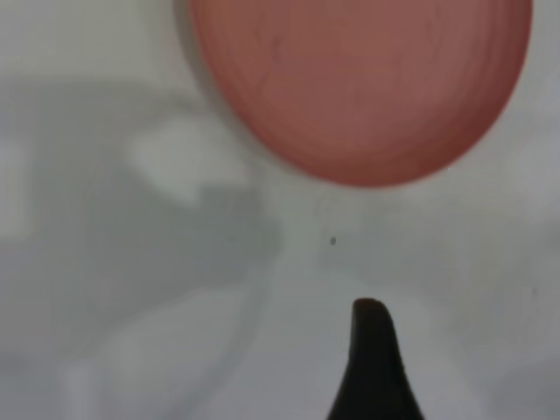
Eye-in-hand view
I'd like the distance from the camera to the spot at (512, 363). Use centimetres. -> Roughly 33.5 centimetres.
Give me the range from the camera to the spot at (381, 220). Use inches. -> Somewhere near 11.2 inches.
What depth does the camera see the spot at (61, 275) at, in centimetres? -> The spot at (61, 275) sits about 24.7 centimetres away.
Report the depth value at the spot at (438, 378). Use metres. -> It's about 0.321 metres away.
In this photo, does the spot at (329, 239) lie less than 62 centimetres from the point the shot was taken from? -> yep
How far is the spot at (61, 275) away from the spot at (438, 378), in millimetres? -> 218 millimetres or so.
